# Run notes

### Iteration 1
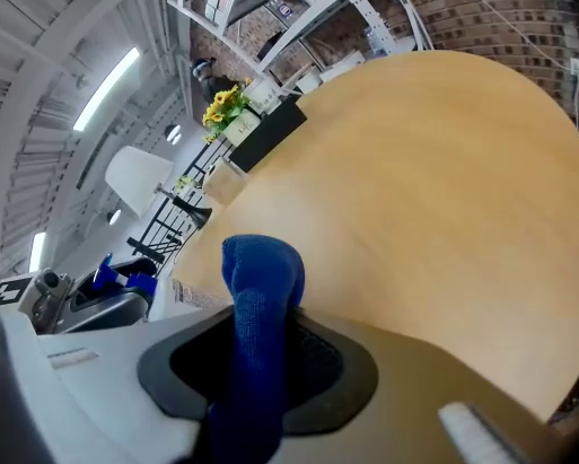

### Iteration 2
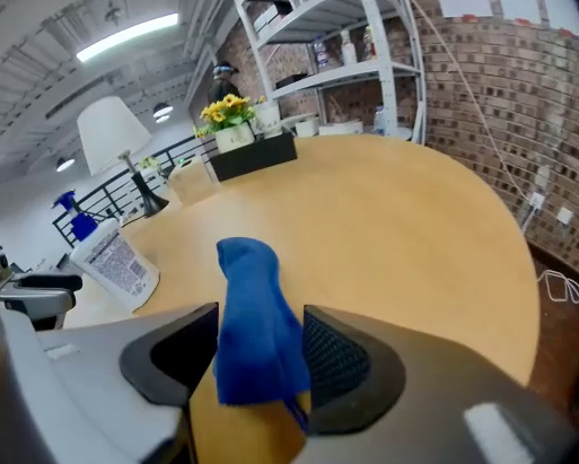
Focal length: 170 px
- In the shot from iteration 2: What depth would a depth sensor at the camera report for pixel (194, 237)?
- 27.9 cm
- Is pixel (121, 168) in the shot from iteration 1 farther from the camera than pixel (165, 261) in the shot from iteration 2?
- Yes
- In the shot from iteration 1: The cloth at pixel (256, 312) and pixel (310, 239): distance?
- 13.5 cm
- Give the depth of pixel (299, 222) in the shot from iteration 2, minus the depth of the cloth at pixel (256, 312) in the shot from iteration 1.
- 17.0 cm
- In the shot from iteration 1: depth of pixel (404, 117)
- 19.2 cm
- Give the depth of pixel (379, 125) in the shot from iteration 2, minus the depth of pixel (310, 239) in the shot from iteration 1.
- 59.4 cm
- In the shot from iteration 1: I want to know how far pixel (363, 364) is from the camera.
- 5.1 cm
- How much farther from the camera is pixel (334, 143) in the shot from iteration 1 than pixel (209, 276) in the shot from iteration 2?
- 7.1 cm
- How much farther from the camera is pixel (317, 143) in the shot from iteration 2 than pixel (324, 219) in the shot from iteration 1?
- 35.6 cm
